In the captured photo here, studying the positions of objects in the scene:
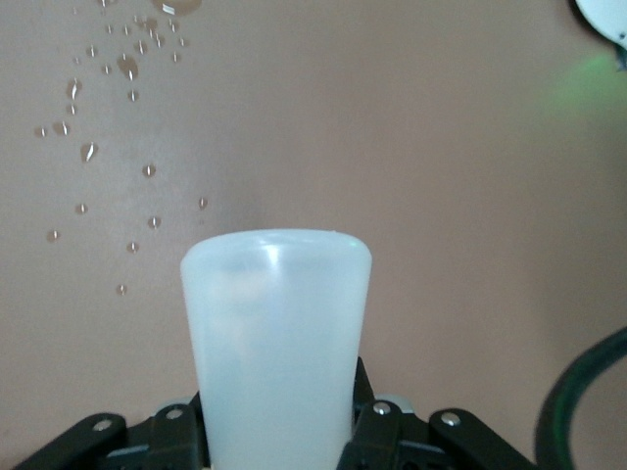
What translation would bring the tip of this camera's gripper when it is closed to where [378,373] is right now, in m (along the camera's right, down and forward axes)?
(0.067, 0.063, 0.174)

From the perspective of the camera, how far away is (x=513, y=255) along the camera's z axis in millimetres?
392

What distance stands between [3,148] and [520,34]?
54.6cm

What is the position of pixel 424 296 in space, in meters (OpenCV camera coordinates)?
(0.104, 0.057, 0.361)

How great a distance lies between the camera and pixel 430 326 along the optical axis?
357 mm

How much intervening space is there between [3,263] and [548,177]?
52.3 cm

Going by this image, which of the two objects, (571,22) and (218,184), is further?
(571,22)

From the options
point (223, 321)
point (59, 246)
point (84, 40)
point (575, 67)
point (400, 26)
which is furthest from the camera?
point (575, 67)

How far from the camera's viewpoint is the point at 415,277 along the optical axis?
0.362 meters

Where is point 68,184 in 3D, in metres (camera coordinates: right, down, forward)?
(-0.203, -0.043, 0.309)

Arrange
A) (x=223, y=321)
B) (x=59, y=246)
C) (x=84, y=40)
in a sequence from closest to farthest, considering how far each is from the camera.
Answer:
(x=223, y=321)
(x=59, y=246)
(x=84, y=40)

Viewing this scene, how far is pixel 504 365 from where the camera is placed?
0.366 meters

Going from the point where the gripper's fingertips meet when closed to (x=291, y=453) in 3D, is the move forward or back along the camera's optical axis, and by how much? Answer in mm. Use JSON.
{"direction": "back", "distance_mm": 51}

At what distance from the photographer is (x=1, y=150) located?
302 mm

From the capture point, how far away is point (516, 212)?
40.2cm

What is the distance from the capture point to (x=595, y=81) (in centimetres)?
46.3

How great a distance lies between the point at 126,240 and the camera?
0.311 m

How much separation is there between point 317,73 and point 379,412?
1.124 ft

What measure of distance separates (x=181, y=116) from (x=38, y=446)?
28.1cm

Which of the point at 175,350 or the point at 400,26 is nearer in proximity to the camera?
the point at 175,350

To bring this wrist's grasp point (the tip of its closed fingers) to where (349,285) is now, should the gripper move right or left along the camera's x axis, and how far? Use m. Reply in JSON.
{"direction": "right", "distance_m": 0.022}

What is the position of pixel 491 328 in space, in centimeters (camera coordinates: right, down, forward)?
(17.2, 9.0, 37.0)

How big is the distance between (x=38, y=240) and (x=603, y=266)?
551mm

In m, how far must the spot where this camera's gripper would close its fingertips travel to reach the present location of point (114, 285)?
0.206

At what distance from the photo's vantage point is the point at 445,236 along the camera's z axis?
378mm

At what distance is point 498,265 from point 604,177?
0.189 metres

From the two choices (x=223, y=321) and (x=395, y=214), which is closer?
(x=223, y=321)
